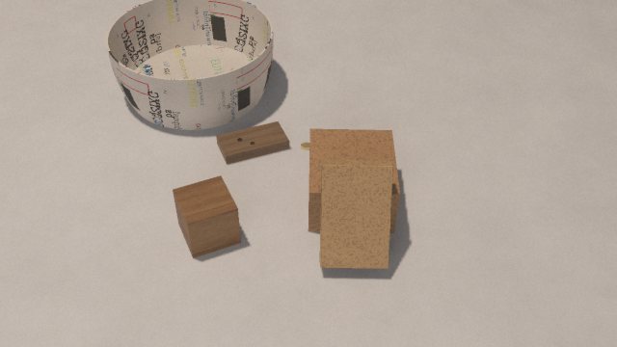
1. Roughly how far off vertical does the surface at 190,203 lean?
90 degrees
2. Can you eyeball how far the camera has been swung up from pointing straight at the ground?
47 degrees
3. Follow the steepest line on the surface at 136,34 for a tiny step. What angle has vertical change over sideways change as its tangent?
84 degrees
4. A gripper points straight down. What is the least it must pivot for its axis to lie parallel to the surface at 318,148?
90 degrees
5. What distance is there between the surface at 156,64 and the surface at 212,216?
28 cm
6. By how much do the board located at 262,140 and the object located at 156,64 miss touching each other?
2 cm
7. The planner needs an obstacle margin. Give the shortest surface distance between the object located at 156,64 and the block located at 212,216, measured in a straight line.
10 cm
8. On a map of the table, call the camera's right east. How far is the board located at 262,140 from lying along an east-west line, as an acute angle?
22 degrees
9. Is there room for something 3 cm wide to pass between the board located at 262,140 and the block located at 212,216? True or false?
true
